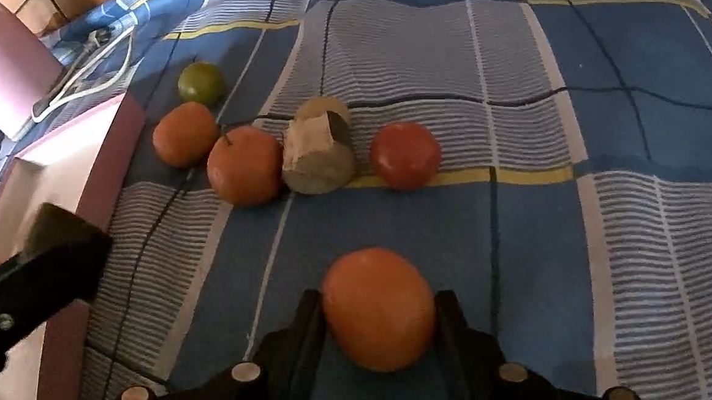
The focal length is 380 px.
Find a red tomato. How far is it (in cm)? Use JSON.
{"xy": [405, 155], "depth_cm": 15.3}
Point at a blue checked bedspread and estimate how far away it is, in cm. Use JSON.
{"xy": [662, 139], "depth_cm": 14.2}
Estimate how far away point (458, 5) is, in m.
0.237
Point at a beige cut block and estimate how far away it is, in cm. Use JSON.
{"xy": [318, 155], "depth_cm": 15.6}
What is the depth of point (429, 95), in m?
0.190
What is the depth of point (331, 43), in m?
0.222
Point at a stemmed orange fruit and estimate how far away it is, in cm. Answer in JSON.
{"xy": [244, 164], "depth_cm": 16.0}
